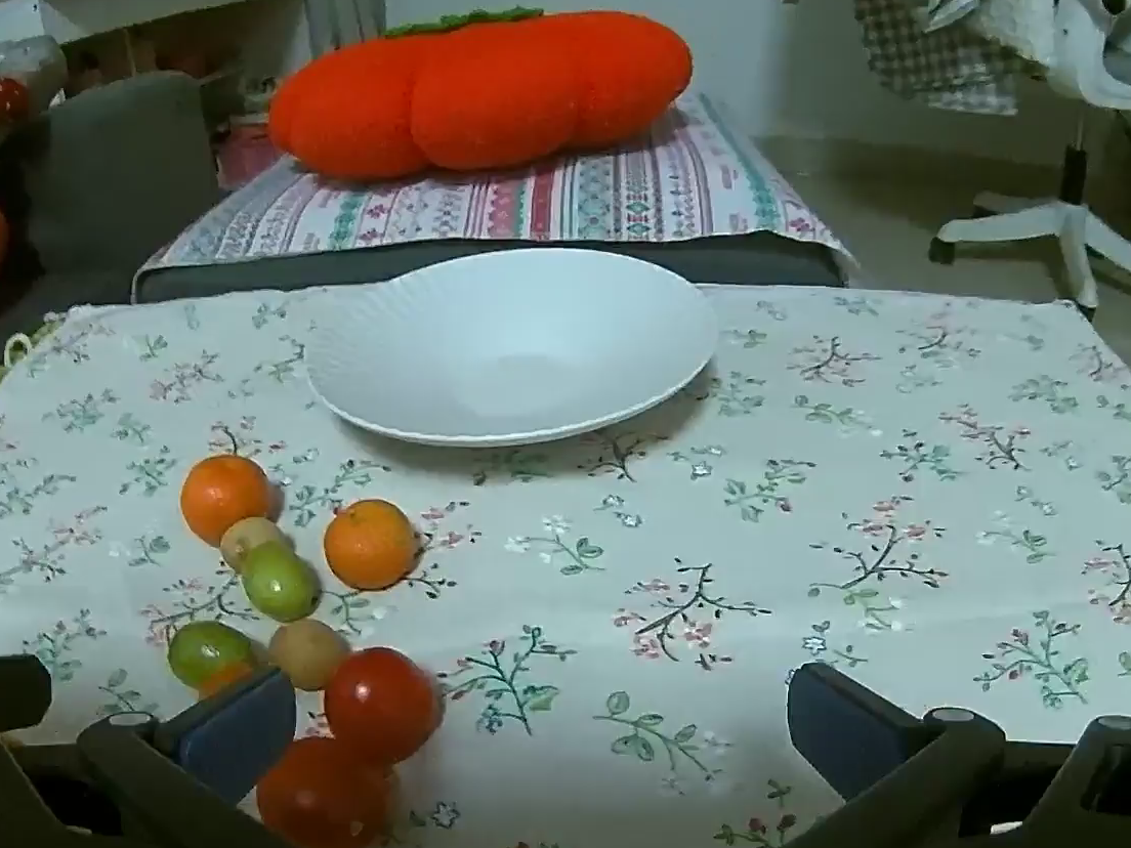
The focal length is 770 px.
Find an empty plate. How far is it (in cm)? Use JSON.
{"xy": [512, 351], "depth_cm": 44.0}
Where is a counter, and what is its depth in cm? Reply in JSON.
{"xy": [958, 515], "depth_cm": 30.9}
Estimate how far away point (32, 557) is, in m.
0.34
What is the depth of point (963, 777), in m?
0.07
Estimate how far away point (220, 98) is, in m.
1.66
